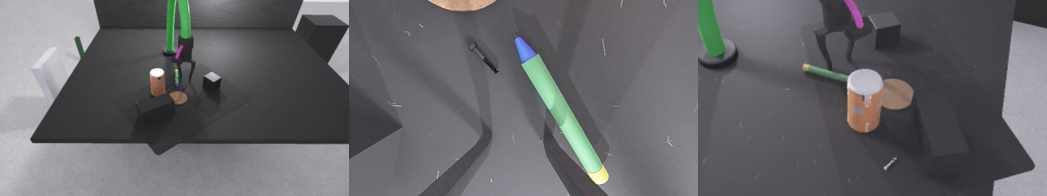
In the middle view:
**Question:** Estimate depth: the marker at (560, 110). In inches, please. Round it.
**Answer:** 5

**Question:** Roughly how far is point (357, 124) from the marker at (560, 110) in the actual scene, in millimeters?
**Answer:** 164

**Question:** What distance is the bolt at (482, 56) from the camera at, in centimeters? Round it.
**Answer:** 13

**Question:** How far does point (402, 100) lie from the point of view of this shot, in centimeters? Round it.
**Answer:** 15

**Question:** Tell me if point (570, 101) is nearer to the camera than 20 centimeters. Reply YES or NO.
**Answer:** YES.

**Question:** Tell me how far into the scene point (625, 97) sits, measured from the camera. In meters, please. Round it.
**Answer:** 0.15

